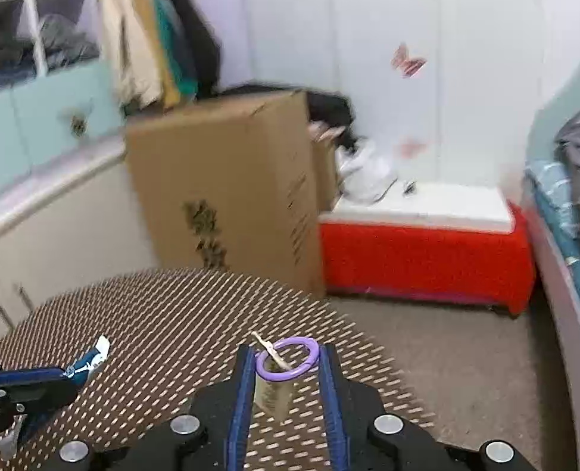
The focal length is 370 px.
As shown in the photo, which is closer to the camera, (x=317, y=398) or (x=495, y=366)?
(x=317, y=398)

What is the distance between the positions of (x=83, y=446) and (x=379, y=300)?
142.3cm

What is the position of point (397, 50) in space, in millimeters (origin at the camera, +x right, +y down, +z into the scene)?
(401, -700, 1217)

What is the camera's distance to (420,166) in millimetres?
1410

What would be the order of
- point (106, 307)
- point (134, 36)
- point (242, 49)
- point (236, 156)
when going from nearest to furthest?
point (106, 307) < point (236, 156) < point (134, 36) < point (242, 49)

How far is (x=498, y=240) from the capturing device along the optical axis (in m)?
1.07

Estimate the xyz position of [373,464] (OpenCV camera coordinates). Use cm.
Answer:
(1.8, 4.7, 6.4)

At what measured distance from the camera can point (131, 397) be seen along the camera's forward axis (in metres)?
0.29

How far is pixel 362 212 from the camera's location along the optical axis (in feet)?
4.13

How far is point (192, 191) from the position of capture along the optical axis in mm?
954

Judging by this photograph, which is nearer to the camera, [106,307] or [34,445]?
[34,445]

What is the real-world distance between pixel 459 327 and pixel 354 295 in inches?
17.62

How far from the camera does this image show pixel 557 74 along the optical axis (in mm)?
1005

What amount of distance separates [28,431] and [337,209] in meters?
1.21

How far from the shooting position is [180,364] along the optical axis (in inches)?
12.94

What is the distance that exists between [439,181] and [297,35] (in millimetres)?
818

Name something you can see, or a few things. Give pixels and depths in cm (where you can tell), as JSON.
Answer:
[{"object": "sachet", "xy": [89, 362], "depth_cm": 18.4}, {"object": "purple ring", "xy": [287, 375]}, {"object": "beige tag", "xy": [272, 402]}]

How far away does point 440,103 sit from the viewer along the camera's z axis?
125.9 cm
